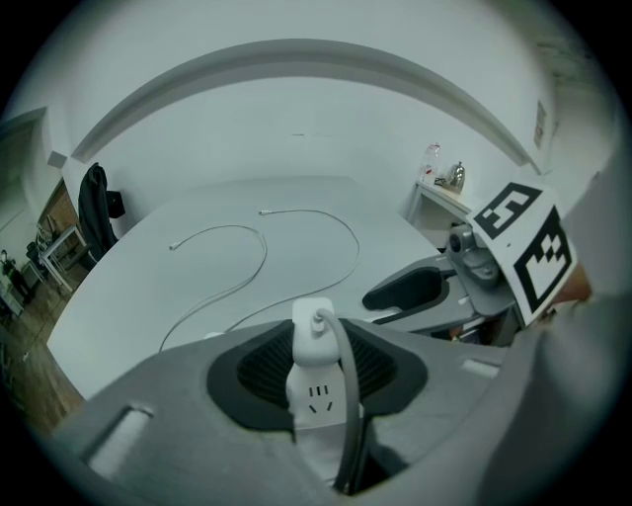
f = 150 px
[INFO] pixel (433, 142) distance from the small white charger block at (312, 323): 138 centimetres
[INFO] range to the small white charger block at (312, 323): 11 centimetres
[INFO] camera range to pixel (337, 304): 21 centimetres
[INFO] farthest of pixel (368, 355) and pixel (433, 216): pixel (433, 216)
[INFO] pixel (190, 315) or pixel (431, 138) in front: pixel (190, 315)
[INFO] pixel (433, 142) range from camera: 77 centimetres
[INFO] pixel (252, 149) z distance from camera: 76 centimetres
